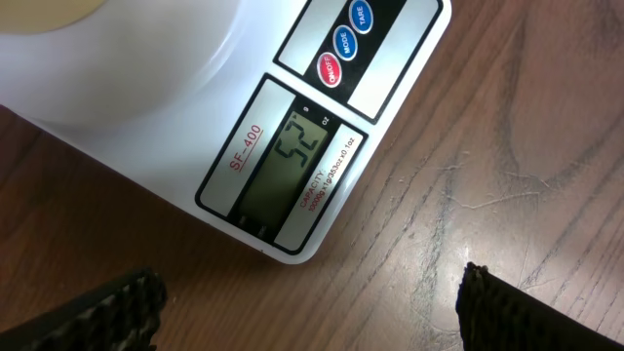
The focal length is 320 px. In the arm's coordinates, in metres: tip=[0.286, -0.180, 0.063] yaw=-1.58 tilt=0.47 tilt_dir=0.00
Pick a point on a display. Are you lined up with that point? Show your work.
Display: at (267, 200)
Where the gripper would land: (312, 247)
Gap right in the image ≈ -0.021 m
Gap up in the image ≈ 0.024 m
Image right, in the arm's axes = (cos(yaw), sin(yaw)) = (cos(-1.58), sin(-1.58)) = (-0.009, -1.000)
Image up, in the arm's axes = (-sin(yaw), cos(yaw)) = (1.000, -0.009)
Move = gap right * image right + gap up * image up = -0.021 * (-0.009, -1.000) + 0.024 * (1.000, -0.009) = (0.024, 0.021) m
Goal = tip + move = (0.286, -0.180) + (0.024, 0.021) = (0.310, -0.159) m
Distance to move = sqrt(0.024^2 + 0.021^2) = 0.032 m
Lined up (within 0.02 m)? 0.032 >= 0.02, so no
